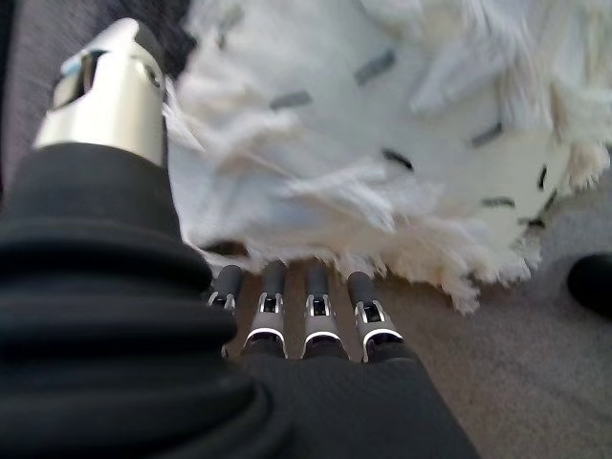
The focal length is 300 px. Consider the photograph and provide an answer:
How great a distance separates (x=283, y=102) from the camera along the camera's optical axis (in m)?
0.16

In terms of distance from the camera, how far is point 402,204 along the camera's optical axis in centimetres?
18.0

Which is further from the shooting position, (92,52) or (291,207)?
(291,207)

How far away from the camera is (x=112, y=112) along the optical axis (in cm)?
5.6

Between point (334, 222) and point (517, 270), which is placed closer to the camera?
point (334, 222)

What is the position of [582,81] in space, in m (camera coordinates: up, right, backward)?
(0.083, 0.191, -0.191)

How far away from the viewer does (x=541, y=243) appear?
0.35m

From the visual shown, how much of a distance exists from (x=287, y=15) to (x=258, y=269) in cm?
15.5

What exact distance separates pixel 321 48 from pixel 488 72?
8.7 centimetres

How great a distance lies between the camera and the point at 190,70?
0.614ft

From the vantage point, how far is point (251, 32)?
6.46 inches

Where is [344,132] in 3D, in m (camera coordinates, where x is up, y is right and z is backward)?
(0.042, 0.032, -0.157)

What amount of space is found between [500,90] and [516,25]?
0.03 metres

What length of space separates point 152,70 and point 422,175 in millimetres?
156

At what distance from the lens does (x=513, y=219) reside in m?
0.25

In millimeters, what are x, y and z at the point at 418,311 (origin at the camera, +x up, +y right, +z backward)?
(-146, 196, -436)

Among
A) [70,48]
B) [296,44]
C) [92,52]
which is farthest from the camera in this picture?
[70,48]

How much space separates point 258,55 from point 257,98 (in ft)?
0.07

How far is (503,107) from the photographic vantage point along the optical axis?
0.17 metres

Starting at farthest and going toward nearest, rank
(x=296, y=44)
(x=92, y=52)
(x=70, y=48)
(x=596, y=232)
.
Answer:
(x=596, y=232) → (x=70, y=48) → (x=296, y=44) → (x=92, y=52)

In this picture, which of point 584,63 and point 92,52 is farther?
point 584,63

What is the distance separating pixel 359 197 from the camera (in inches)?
6.50

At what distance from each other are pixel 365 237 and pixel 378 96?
0.09 metres
